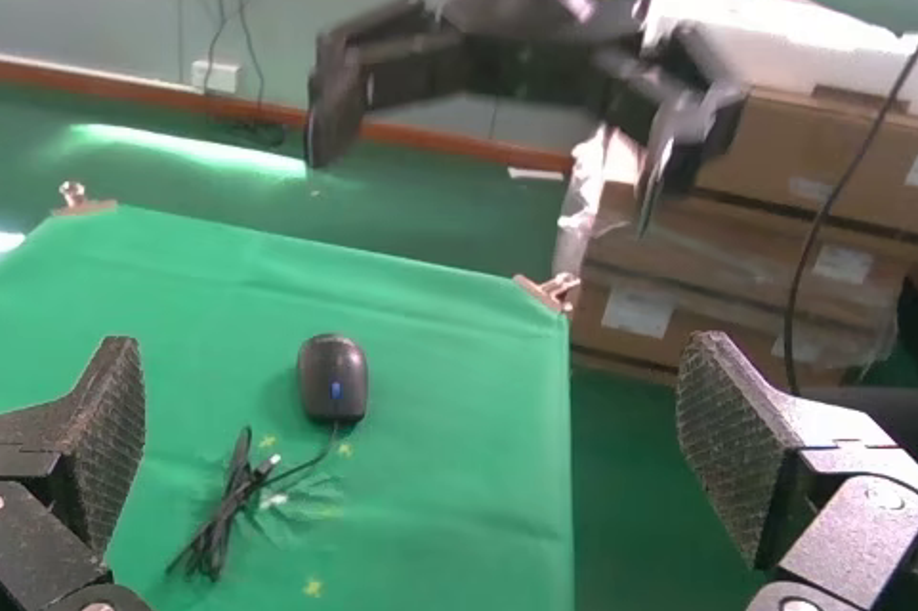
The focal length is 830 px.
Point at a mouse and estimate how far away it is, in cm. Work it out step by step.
Position in the image: (334, 375)
Edge pixels: (332, 335), (332, 426)
Size in the image = 426 - 335 = 91 px
True size ≈ 6.1 cm
Depth = focal length · true size / size in the image = 830 · 6.1 / 91 = 55.6 cm
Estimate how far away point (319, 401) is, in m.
0.550
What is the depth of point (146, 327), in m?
0.611
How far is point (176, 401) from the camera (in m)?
0.559
